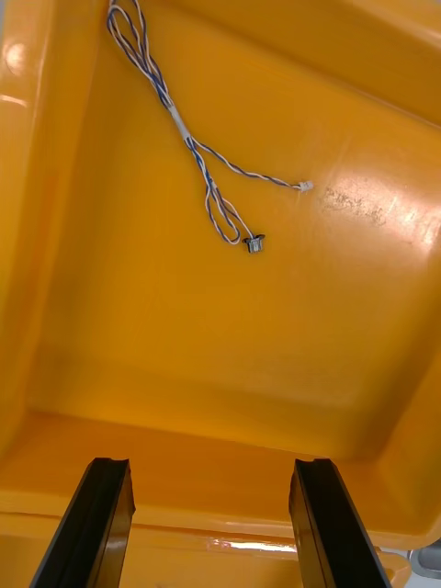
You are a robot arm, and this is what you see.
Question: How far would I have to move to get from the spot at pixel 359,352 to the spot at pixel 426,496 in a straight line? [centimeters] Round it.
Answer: 12 cm

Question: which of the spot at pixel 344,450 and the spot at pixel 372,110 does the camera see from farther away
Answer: the spot at pixel 344,450

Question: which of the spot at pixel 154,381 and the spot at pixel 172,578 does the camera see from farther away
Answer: the spot at pixel 172,578

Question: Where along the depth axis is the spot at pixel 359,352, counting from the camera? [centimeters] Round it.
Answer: 29 cm

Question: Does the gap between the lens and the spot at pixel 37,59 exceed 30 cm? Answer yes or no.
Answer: no

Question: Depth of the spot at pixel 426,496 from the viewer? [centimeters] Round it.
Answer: 28 cm

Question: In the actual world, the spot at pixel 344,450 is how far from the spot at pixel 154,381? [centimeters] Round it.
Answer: 18 cm

